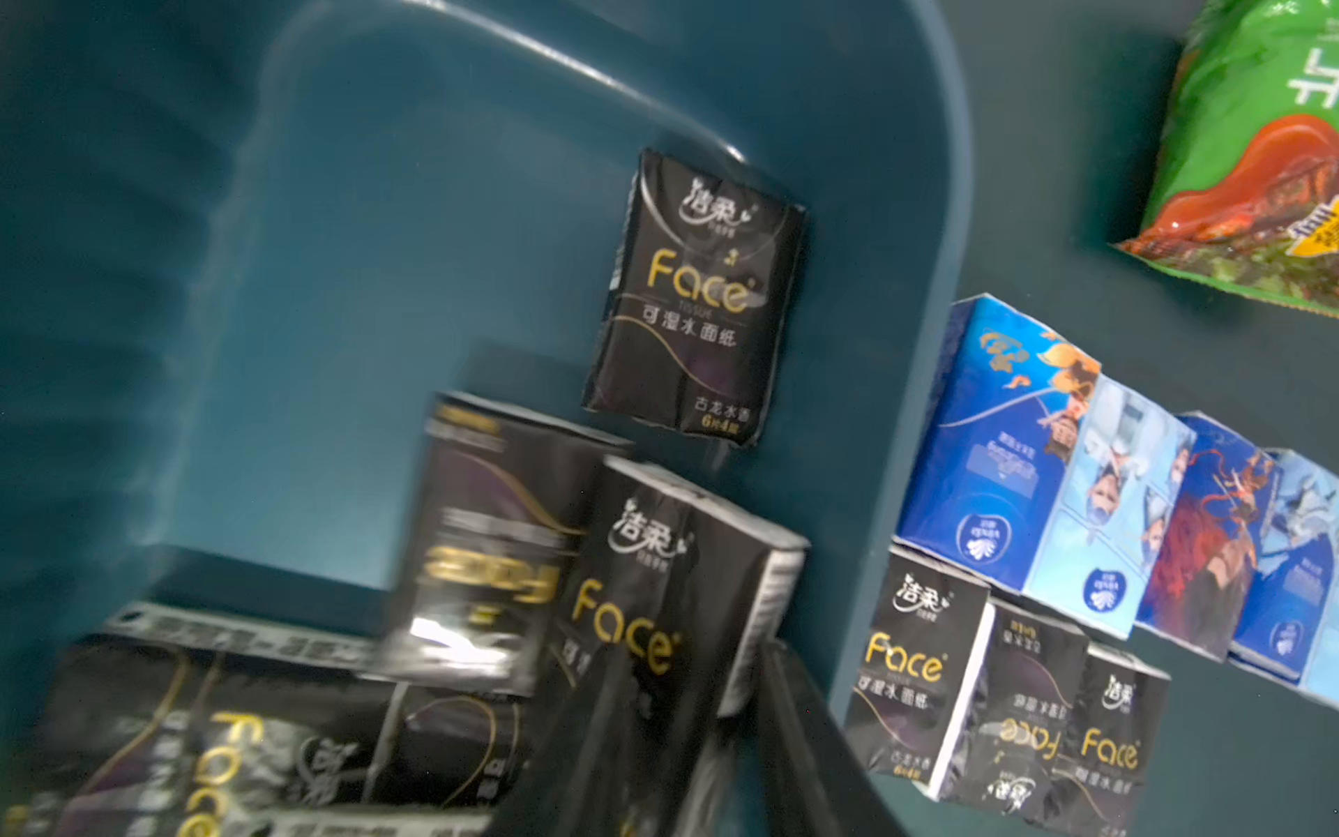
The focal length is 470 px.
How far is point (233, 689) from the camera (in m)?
0.100
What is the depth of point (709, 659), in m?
0.083
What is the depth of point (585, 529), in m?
0.110
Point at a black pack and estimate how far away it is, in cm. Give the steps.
Pixel: (704, 268)
Endpoints: (613, 279), (784, 318)
Size in pixels = √((784 − 613)² + (318 − 279)²) = 175 px
Actual size ≈ 4.8 cm
Distance = focal length × actual size / size in pixels = 470 × 4.8 / 175 = 12.9 cm
